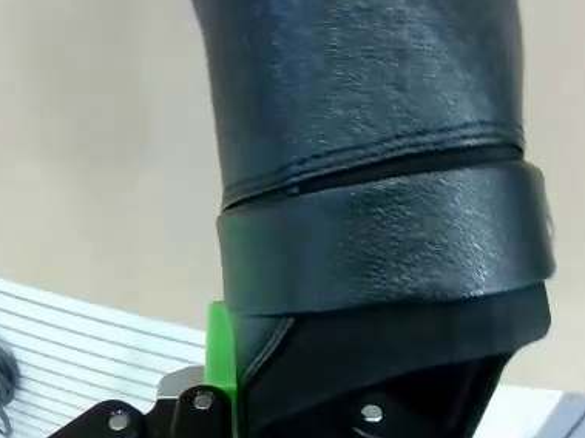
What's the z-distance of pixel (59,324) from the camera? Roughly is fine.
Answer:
25 inches
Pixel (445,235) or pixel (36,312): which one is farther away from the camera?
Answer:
pixel (36,312)
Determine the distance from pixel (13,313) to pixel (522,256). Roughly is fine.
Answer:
27 inches
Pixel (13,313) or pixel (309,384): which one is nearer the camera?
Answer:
pixel (309,384)
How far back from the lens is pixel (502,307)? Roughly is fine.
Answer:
3 inches
